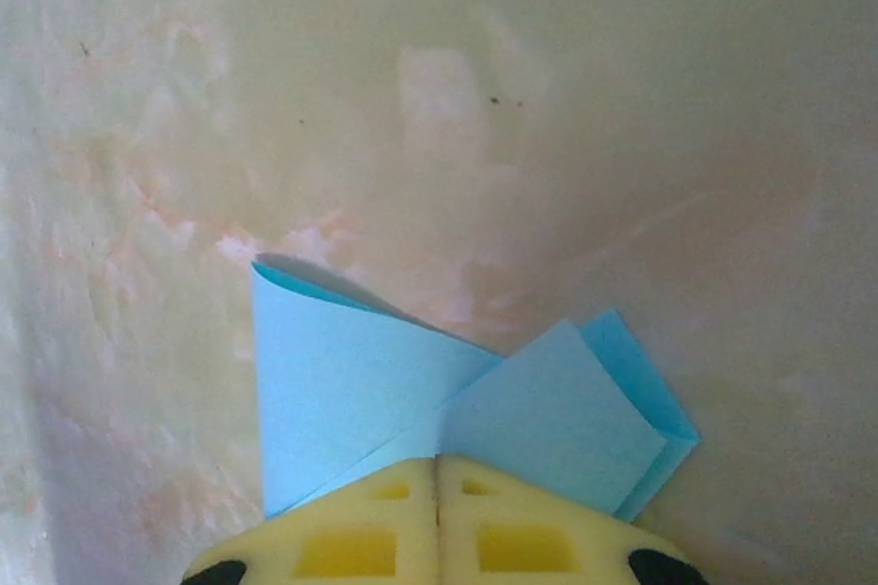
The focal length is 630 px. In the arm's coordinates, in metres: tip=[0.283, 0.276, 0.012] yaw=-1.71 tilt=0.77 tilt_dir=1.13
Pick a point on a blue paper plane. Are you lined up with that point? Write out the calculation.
Blue paper plane: pixel (373, 403)
Spot straight below the gripper: (447, 478)
Gap right in the picture ≈ -0.013 m
Gap up in the picture ≈ 0.009 m
Picture right, in the arm's axes = (cos(yaw), sin(yaw)) = (cos(-1.71), sin(-1.71)) = (-0.139, -0.990)
Picture up, in the arm's axes = (-sin(yaw), cos(yaw)) = (0.990, -0.139)
Move = gap right * picture right + gap up * picture up = -0.013 * (-0.139, -0.990) + 0.009 * (0.990, -0.139) = (0.011, 0.012) m
Goal = tip + move = (0.283, 0.276) + (0.011, 0.012) = (0.294, 0.288) m
Length of the move = sqrt(0.011^2 + 0.012^2) = 0.016 m
Lined up (within 0.02 m)? 0.016 < 0.02, so yes
